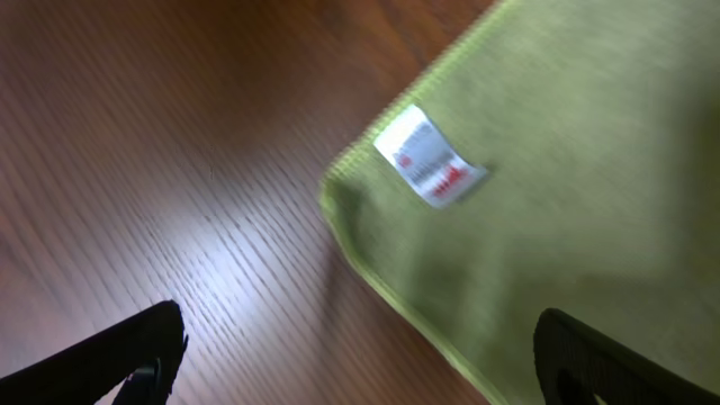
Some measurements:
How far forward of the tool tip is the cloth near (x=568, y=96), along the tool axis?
0.060m
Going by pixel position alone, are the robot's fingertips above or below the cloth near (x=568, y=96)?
below
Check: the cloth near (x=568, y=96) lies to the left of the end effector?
nope
